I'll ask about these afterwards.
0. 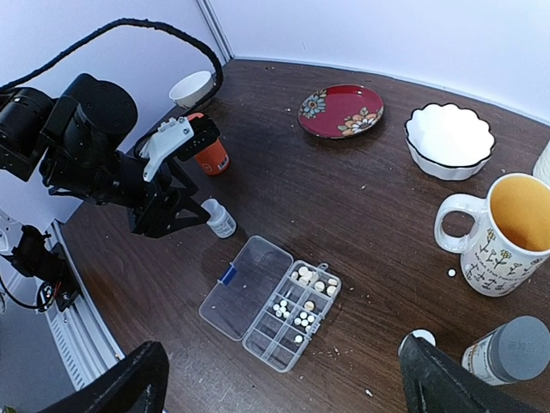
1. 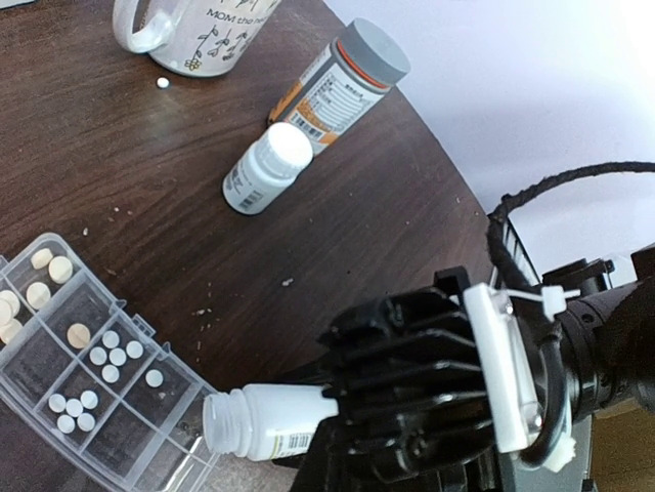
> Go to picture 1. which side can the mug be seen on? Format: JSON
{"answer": "left"}
